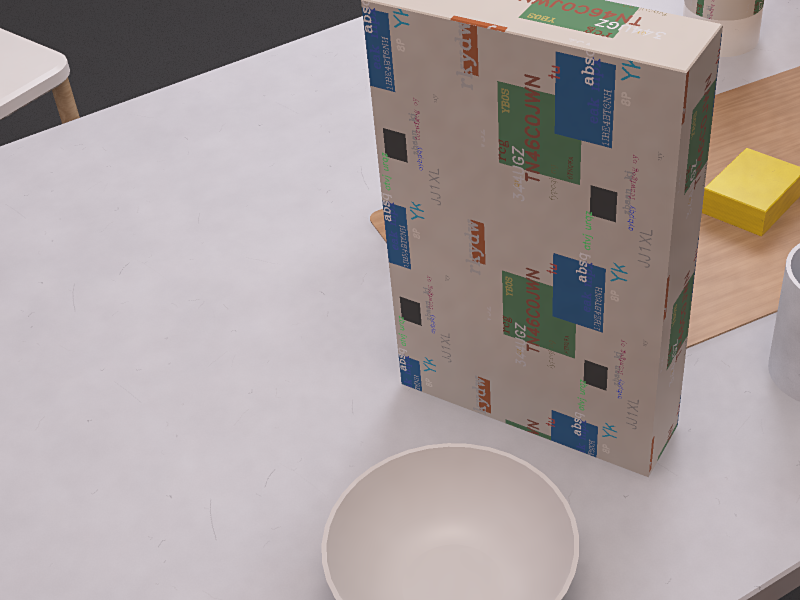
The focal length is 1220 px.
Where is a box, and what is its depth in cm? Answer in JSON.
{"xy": [544, 208], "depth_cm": 71.1}
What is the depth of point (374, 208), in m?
1.05
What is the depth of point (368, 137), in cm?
113.6
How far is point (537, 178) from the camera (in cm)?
69.9
